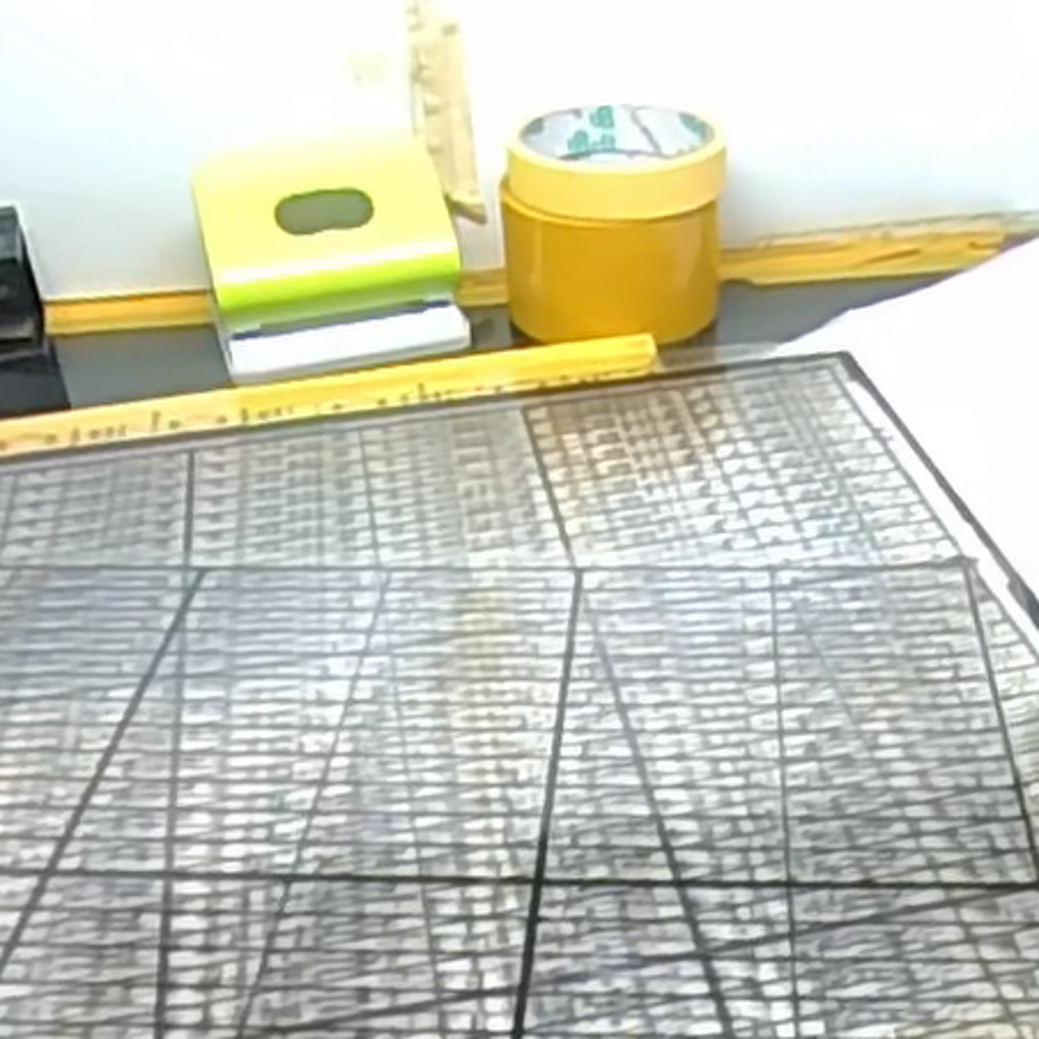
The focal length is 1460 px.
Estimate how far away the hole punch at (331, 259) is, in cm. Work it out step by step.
Edges: (207, 273), (456, 235)
Real size ≈ 10.3 cm
Apparent size = √((456 − 207)² + (273 − 235)²) = 252 px
Depth = focal length × real size ÷ apparent size = 1460 × 10.3 ÷ 252 = 59.7 cm
